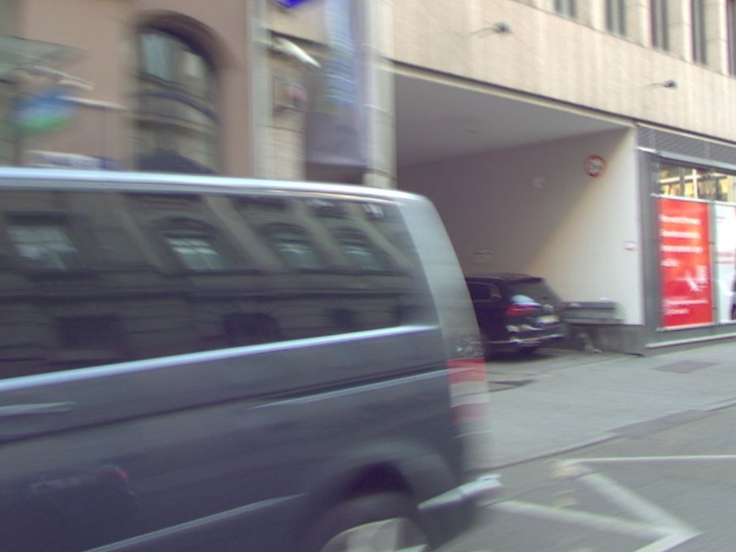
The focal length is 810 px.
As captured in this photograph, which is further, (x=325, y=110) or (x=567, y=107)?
(x=567, y=107)

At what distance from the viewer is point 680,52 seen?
53.2ft

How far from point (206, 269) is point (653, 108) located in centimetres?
1390

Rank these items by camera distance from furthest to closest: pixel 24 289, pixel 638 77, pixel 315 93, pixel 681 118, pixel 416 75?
pixel 681 118 → pixel 638 77 → pixel 416 75 → pixel 315 93 → pixel 24 289

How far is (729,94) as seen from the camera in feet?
57.2

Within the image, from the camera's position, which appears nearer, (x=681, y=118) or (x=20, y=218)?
(x=20, y=218)

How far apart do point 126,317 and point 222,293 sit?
39cm

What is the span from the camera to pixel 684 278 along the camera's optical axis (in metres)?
16.0

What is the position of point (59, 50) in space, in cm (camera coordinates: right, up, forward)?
(-277, 195, 705)

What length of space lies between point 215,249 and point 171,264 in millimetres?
248

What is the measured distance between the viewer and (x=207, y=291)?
285 cm

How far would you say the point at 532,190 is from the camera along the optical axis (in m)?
16.5

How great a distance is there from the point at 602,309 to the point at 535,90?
176 inches

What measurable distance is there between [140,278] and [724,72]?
1709cm

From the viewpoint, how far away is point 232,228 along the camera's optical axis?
308 cm

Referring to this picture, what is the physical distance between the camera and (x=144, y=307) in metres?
2.63

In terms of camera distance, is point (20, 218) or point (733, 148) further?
point (733, 148)

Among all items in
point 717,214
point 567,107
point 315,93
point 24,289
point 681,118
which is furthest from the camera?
point 717,214

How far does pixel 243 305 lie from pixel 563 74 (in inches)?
442

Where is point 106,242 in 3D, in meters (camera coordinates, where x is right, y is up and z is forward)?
(-0.87, 0.11, 2.62)

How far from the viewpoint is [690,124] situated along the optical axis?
1616cm

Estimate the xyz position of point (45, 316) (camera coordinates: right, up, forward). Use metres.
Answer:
(-1.00, -0.12, 2.44)

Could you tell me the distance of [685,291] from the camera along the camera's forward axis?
15.9 meters
